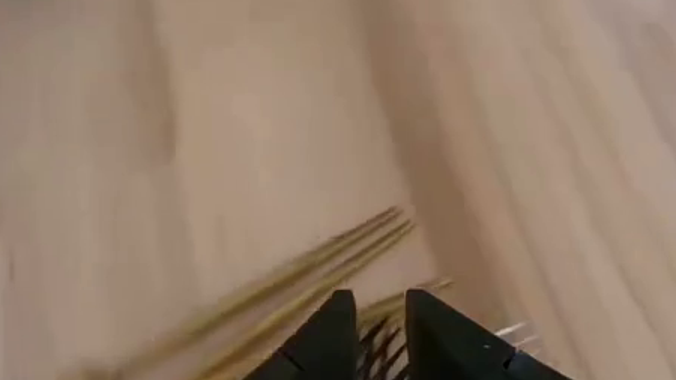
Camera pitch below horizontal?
About 68°
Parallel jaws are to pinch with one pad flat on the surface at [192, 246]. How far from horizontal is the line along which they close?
About 90°
